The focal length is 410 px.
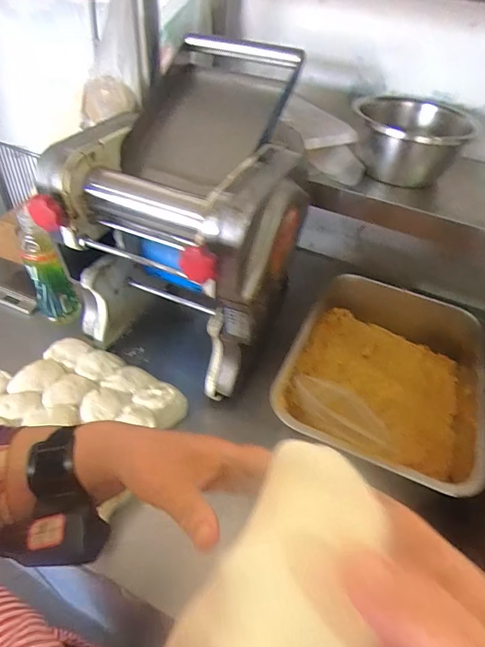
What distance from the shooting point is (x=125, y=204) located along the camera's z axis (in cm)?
51.9

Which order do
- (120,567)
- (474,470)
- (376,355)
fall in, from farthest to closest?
(376,355) → (120,567) → (474,470)

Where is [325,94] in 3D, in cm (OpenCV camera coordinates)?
(16.7, -46.0, 82.3)

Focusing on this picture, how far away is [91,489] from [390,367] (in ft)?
1.611

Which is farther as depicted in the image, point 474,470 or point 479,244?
point 479,244

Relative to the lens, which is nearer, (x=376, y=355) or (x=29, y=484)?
(x=29, y=484)

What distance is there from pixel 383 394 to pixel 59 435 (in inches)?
17.90

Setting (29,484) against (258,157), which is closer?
(29,484)

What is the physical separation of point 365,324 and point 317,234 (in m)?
0.374

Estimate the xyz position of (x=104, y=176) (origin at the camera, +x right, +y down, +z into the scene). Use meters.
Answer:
(-0.175, -0.186, 0.517)

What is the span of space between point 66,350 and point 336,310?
18.06 inches

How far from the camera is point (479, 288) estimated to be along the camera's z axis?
0.899 metres

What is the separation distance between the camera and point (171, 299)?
68.5 cm

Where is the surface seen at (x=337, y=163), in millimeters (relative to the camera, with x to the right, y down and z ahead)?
(161, -270, 692)

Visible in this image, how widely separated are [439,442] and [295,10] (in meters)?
0.755

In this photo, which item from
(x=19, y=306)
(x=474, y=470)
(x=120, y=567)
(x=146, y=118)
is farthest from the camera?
(x=19, y=306)

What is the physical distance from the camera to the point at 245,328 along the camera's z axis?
52.8 centimetres

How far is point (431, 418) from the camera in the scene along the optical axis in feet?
1.934

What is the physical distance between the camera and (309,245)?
1048 mm

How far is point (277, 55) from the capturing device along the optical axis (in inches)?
22.52

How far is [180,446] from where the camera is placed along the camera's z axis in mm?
291

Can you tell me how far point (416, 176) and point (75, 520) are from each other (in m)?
0.669

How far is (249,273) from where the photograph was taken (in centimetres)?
47.9
